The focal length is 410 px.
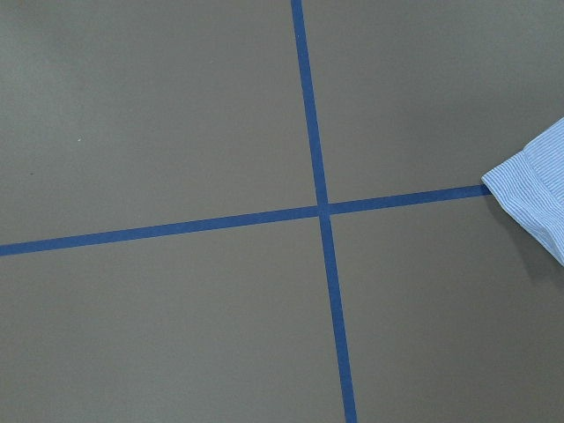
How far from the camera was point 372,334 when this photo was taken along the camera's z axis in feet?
1.177

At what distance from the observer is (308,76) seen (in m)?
0.379

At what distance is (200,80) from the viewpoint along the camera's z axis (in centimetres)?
38.4

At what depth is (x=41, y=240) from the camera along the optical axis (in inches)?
14.95

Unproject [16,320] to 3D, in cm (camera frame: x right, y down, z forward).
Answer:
(-24.5, 9.8, 37.5)

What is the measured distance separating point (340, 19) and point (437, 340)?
0.993ft

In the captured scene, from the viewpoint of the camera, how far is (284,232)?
0.369 meters

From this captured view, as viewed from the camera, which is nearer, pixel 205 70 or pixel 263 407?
pixel 263 407

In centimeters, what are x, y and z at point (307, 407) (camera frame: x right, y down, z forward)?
(2.1, 16.9, 35.7)

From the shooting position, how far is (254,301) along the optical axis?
36.6cm

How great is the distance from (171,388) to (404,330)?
0.212 m

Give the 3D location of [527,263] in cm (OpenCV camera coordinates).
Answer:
(21.3, 4.3, 35.6)

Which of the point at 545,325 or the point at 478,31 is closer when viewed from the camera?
the point at 545,325

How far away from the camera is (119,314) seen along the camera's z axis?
1.216ft

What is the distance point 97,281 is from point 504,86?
0.409m

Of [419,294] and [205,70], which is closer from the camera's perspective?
[419,294]

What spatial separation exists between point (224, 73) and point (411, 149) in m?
0.186

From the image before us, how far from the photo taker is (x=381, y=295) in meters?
0.361

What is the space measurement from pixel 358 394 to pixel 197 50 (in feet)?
1.129

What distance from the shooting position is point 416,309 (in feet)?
1.176

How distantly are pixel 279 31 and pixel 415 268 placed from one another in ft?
0.822
